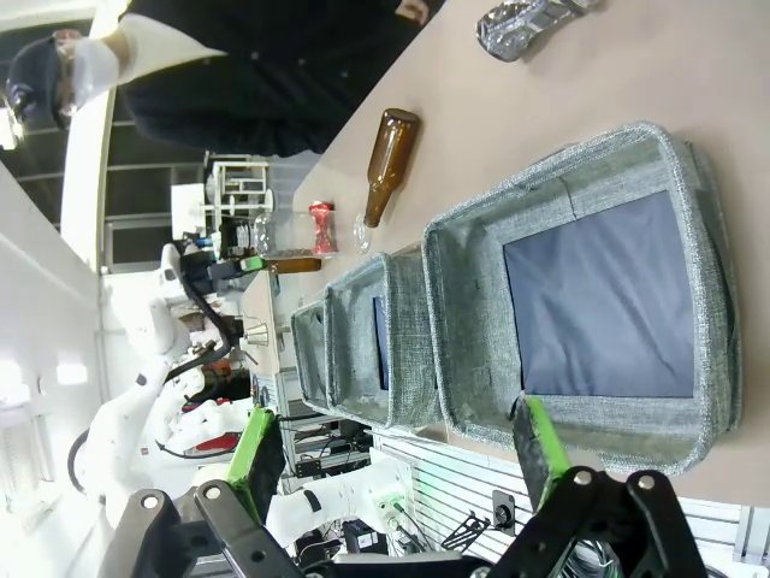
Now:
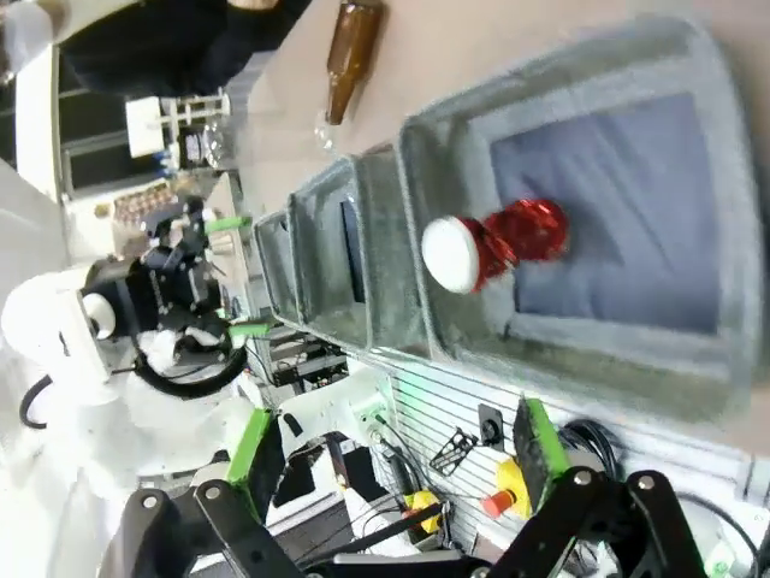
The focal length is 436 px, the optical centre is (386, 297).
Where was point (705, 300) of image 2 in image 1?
[682, 370]
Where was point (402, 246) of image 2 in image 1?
[424, 334]
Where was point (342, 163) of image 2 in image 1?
[376, 261]
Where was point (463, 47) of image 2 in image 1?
[483, 161]
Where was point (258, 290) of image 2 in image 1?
[288, 382]
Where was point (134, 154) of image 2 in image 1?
[175, 237]
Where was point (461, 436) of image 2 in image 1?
[474, 520]
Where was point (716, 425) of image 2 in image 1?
[684, 469]
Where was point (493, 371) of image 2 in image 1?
[499, 441]
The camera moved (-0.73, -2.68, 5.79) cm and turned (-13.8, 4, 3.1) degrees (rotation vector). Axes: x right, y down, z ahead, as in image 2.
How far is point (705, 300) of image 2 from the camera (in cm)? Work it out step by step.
Match in image 1: (682, 370)
Lens distortion: too large to triangulate
Depth by eye ≈ 23.7 cm
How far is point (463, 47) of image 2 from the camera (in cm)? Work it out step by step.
Match in image 1: (483, 161)
Lens distortion: too large to triangulate
Depth by eye ≈ 38.0 cm
